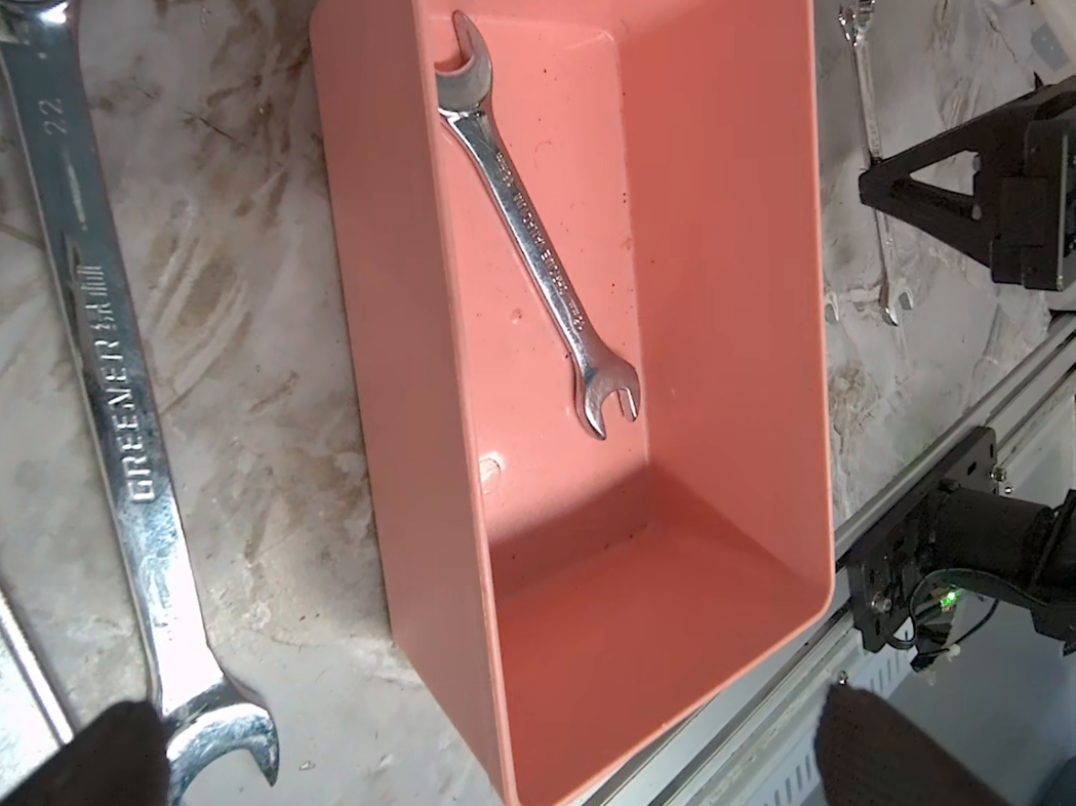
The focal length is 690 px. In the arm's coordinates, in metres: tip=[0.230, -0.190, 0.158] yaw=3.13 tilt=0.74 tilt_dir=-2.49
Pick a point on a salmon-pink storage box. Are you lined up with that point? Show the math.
Salmon-pink storage box: pixel (723, 511)
Spot straight below the gripper: (216, 497)
Gap right in the image ≈ 0.194 m
Gap up in the image ≈ -0.027 m
Image right, in the arm's axes = (cos(yaw), sin(yaw)) = (cos(3.13), sin(3.13)) = (-1.000, 0.012)
Image up, in the arm's axes = (-sin(yaw), cos(yaw)) = (-0.012, -1.000)
Move = gap right * image right + gap up * image up = 0.194 * (-1.000, 0.012) + (-0.027) * (-0.012, -1.000) = (-0.194, 0.029) m
Goal = tip + move = (0.230, -0.190) + (-0.194, 0.029) = (0.036, -0.161) m
Distance to move = sqrt((-0.194)^2 + 0.029^2) = 0.196 m
Lined up (within 0.02 m)? 0.196 >= 0.02, so no
